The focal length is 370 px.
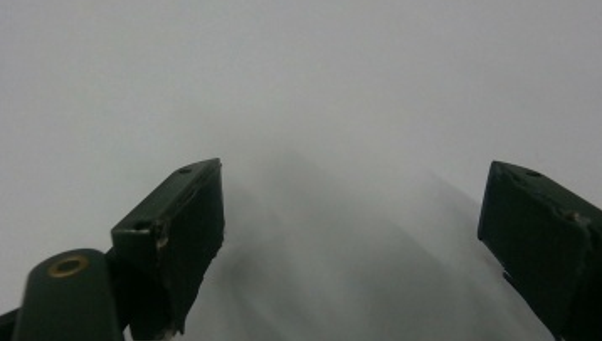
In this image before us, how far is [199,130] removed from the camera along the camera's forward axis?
0.143 m

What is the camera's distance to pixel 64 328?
4.9 cm

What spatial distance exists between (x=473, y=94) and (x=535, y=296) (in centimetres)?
11.1

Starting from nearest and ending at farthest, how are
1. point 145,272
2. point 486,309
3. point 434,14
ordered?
1. point 145,272
2. point 486,309
3. point 434,14

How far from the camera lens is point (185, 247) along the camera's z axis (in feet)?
0.240

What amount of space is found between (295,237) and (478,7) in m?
0.177

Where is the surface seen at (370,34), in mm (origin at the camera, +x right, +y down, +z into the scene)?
(36, -69, 184)

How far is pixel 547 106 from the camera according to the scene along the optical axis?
0.541 feet

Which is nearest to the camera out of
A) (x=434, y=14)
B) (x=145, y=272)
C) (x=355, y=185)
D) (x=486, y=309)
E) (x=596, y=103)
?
(x=145, y=272)

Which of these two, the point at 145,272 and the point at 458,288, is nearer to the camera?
the point at 145,272

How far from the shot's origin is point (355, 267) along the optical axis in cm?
11.8

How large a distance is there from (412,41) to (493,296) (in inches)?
4.98

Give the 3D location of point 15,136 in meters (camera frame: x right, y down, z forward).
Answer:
(-0.102, -0.012, 0.134)

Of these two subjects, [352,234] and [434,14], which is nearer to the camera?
[352,234]

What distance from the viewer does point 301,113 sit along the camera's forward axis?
0.497 feet

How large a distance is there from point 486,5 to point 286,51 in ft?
0.416

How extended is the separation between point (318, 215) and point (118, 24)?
13.1 centimetres

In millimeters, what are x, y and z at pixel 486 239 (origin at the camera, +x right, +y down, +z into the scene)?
(52, 19, 100)

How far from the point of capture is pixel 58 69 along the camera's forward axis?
15.3 cm

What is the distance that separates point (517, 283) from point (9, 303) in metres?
0.135

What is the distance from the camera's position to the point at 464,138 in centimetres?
15.1

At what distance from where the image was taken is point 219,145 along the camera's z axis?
0.140m
